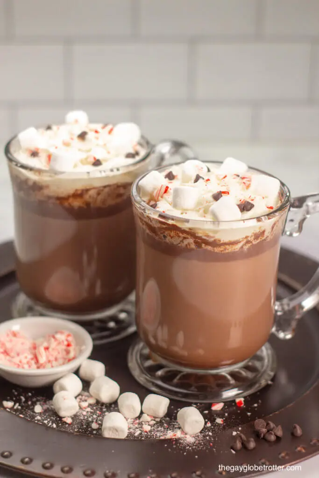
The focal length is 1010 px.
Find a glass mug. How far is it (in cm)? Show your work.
Position in the image: (77, 234)
Endpoints: (45, 313), (143, 138)
Span in pixels = √((143 - 45)² + (313 - 138)²) = 201 px
Real span ≈ 10.7 cm
Distance = focal length · real span / span in pixels = 1010 · 10.7 / 201 = 53.8 cm
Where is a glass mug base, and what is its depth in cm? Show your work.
Position in the image: (201, 378)
Endpoints: (132, 374), (271, 378)
Span in pixels = √((271 - 132)² + (378 - 374)²) = 139 px
Real span ≈ 7.1 cm
Distance = focal length · real span / span in pixels = 1010 · 7.1 / 139 = 51.6 cm
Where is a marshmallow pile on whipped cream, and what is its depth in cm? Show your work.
Position in the image: (211, 191)
Endpoints: (139, 188), (279, 195)
Span in pixels = √((279 - 139)² + (195 - 188)²) = 140 px
Real span ≈ 6.7 cm
Distance = focal length · real span / span in pixels = 1010 · 6.7 / 140 = 48.3 cm
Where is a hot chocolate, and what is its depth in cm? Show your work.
Position in the image: (207, 261)
Endpoints: (202, 369), (212, 164)
Span in pixels = √((212 - 202)² + (369 - 164)²) = 205 px
Real span ≈ 9.8 cm
Distance = focal length · real span / span in pixels = 1010 · 9.8 / 205 = 48.3 cm
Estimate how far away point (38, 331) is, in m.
0.530
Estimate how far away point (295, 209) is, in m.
0.497
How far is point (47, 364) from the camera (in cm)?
50.2
